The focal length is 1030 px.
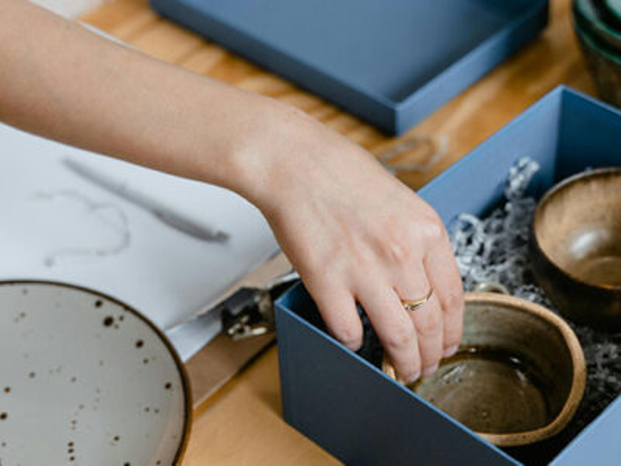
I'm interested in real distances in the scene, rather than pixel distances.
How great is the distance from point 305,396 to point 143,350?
13 centimetres

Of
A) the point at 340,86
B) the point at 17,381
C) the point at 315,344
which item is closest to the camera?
the point at 315,344

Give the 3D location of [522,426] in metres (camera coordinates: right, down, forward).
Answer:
(0.14, 0.13, 0.68)

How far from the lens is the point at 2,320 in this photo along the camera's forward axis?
2.49 ft

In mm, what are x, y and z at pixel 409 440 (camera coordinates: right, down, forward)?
(59, 124, 618)

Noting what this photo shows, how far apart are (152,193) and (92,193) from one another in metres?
0.05

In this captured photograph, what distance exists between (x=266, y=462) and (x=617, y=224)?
1.11 feet

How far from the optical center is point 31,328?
756mm

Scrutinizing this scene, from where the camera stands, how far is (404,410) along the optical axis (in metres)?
0.60

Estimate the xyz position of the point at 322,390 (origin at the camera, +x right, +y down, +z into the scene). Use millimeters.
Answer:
(7, 101, 656)

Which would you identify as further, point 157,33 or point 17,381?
point 157,33

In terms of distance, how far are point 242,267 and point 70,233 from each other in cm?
15

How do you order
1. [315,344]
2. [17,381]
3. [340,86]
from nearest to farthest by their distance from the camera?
[315,344]
[17,381]
[340,86]

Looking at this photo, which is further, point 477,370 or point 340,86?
point 340,86

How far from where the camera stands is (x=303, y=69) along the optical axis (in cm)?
96

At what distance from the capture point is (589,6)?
90 centimetres

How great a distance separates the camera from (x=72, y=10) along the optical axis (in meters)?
1.11

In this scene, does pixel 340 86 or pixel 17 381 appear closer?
pixel 17 381

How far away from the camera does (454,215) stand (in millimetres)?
791

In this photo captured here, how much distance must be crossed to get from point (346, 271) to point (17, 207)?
0.37 meters

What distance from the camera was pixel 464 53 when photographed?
1002 millimetres

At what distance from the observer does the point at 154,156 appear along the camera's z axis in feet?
2.24

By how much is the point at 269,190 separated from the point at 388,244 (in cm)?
8
